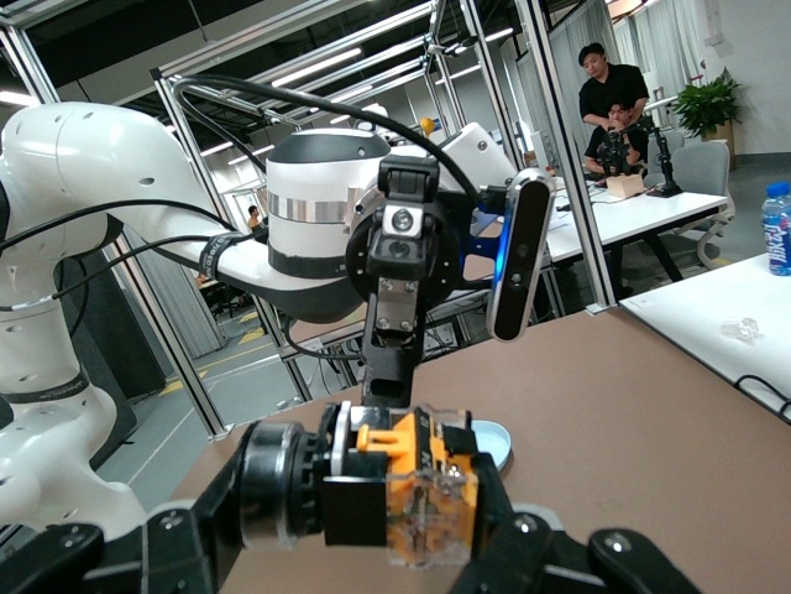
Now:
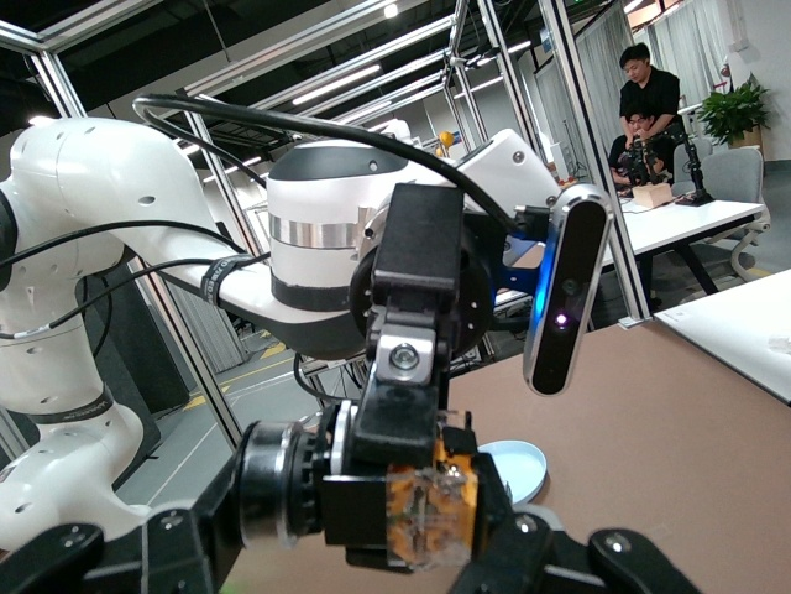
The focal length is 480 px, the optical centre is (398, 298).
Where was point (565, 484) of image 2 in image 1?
[527, 460]
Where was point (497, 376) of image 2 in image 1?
[470, 360]
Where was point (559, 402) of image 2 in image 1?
[526, 384]
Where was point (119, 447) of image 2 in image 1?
[95, 425]
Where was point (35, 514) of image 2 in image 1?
[17, 486]
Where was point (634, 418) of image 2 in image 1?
[595, 399]
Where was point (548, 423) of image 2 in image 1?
[514, 404]
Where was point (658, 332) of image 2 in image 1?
[622, 318]
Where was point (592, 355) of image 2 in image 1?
[561, 340]
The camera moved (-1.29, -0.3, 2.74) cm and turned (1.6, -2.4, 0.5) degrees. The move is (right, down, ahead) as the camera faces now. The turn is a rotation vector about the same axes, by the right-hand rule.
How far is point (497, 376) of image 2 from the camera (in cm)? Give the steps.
Match in image 1: (470, 360)
Lens distortion: small
Corrected for the turn = (470, 360) rotated by (-1.6, 2.4, -0.5) degrees = (492, 373)
Disparity in x = 492 - 497 = -5 px, too small to triangulate
Depth by eye ~ 121.6 cm
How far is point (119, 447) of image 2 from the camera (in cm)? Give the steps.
Match in image 1: (95, 425)
Lens distortion: small
Corrected for the turn = (95, 425) rotated by (-1.6, 2.4, -0.5) degrees = (121, 439)
Disparity in y = 439 - 447 = -8 px, too small to triangulate
Depth by eye ~ 66.4 cm
